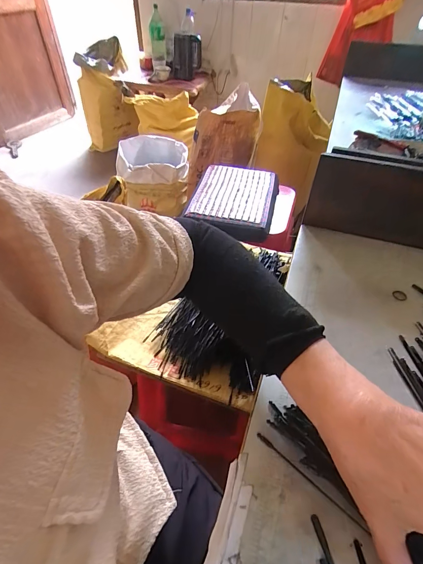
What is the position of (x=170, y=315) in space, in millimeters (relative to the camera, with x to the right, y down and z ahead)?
(-85, 69, 627)

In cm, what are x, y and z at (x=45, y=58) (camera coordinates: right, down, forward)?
(-112.7, -151.9, 205.0)

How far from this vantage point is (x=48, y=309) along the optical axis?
18.5 cm

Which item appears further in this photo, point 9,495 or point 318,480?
point 318,480

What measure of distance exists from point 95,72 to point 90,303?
77.22 inches

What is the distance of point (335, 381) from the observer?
22.4 cm

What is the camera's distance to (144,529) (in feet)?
0.972

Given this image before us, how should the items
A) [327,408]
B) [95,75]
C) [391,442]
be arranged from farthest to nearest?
[95,75], [327,408], [391,442]

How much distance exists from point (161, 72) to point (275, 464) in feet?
6.891

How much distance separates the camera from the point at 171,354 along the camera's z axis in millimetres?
572

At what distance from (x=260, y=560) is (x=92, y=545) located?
119 millimetres

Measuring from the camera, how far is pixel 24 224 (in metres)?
0.157

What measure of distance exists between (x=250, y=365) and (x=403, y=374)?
248 millimetres

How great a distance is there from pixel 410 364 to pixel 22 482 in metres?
0.363

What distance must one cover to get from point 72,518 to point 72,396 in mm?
72

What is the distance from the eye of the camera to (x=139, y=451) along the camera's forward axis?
0.354 m

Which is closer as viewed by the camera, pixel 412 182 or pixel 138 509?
pixel 138 509

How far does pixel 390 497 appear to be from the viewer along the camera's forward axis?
19.0 centimetres

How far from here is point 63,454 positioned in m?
0.184

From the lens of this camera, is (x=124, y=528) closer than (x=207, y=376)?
Yes

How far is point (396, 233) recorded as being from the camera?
0.539 m

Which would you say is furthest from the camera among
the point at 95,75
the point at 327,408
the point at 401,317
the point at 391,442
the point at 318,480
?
the point at 95,75

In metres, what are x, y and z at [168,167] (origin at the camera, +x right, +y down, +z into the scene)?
(-0.205, -0.549, 1.445)
